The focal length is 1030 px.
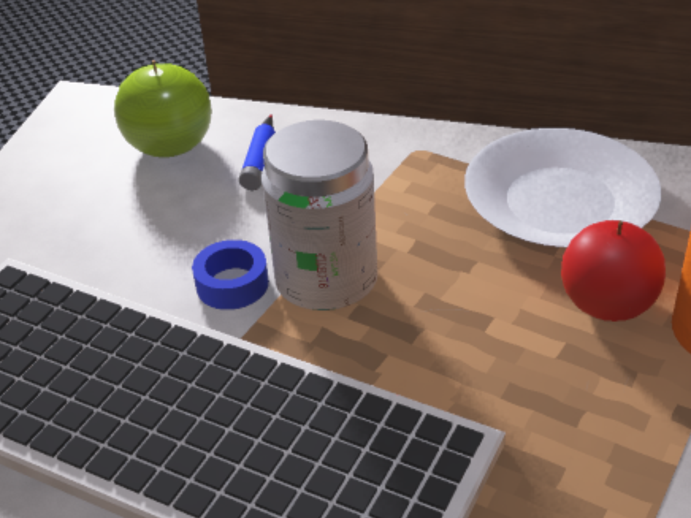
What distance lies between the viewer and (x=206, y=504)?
0.547m

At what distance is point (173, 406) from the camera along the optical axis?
0.603 m

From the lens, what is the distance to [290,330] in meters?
0.663

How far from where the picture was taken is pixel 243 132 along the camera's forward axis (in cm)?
83.5

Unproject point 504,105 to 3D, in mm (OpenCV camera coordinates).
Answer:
(187, -180, 1195)

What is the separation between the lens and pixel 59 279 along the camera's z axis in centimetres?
69.0

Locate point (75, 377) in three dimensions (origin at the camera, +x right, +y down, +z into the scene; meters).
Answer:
(-0.158, 0.070, 0.620)

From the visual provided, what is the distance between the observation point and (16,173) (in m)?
0.806

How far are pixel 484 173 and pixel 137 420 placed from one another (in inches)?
12.30

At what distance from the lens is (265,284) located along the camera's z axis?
2.259 ft

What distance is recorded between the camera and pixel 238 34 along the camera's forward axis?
1222mm

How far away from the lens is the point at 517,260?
70.1 centimetres

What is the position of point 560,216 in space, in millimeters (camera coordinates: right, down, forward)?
(154, -31, 728)
